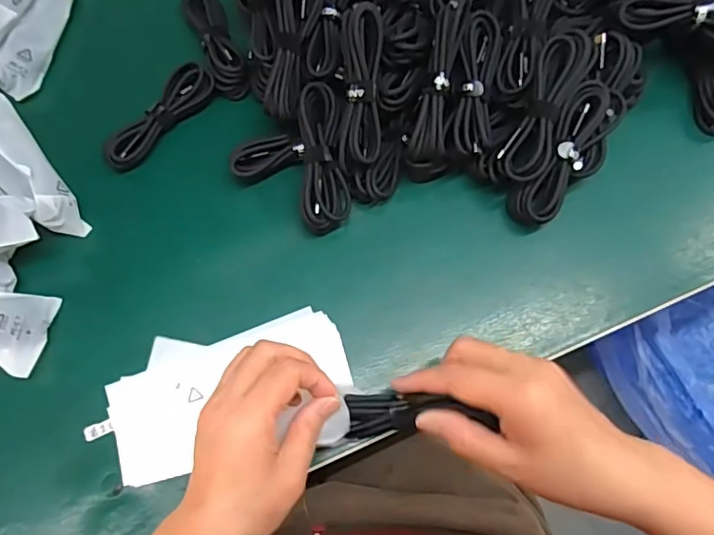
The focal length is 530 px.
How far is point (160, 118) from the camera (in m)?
0.42
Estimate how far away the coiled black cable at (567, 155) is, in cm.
39.8
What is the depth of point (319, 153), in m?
0.39
